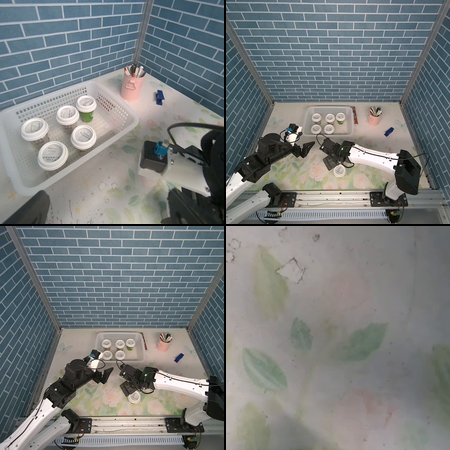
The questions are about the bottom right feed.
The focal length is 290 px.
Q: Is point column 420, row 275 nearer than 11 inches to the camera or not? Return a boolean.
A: true
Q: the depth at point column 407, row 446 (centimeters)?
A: 21.4 centimeters
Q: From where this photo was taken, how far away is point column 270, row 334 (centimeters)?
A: 18.7 centimeters
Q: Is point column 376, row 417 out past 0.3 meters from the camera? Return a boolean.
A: false
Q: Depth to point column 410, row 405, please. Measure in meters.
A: 0.214 meters
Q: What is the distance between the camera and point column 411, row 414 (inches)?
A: 8.4 inches
